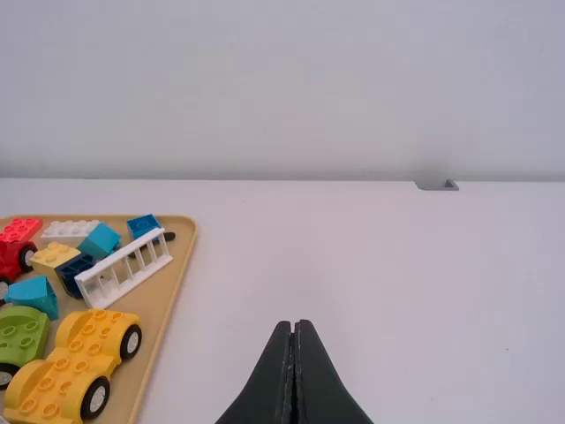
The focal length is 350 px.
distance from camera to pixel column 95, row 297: 33.1 centimetres
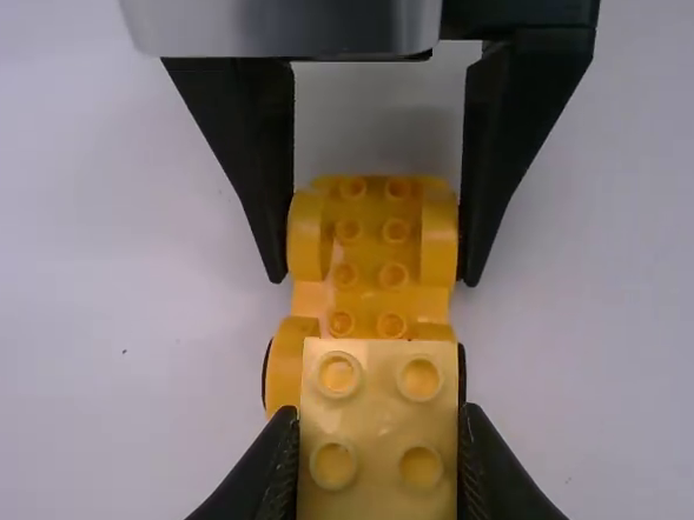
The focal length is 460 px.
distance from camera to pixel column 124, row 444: 17.1 centimetres
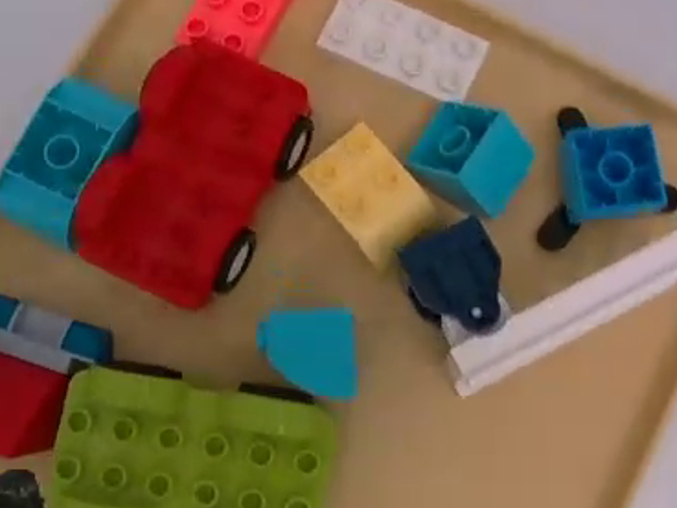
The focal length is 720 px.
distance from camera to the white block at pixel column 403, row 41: 29.3 centimetres
